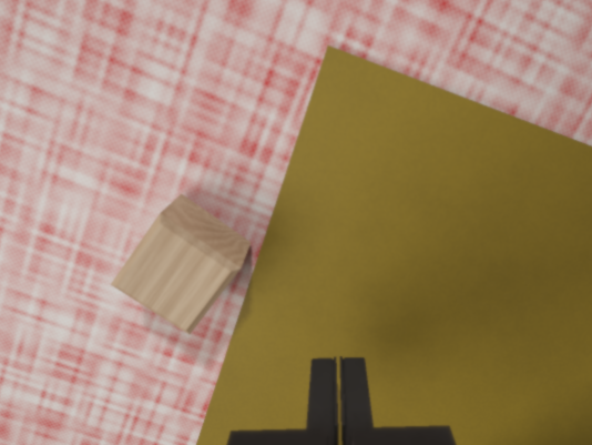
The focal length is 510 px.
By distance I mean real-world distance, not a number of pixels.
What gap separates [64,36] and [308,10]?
5.0 cm

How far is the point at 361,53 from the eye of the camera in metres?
0.108

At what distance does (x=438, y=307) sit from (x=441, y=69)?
0.055 meters

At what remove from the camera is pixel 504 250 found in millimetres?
117

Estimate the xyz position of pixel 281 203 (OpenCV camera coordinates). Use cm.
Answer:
(-0.3, -0.4, 11.6)

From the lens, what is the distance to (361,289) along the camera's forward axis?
0.121m

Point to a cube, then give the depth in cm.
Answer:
[182,263], 10.2 cm

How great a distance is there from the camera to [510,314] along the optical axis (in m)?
0.122

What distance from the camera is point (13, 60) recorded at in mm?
111

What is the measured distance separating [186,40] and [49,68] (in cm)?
2.9

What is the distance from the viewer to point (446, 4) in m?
0.104

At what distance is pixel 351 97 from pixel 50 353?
0.097m

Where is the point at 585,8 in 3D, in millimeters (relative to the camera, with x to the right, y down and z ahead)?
(60, -44, 103)

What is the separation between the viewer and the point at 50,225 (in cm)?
12.1

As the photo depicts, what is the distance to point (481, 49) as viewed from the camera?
0.349ft
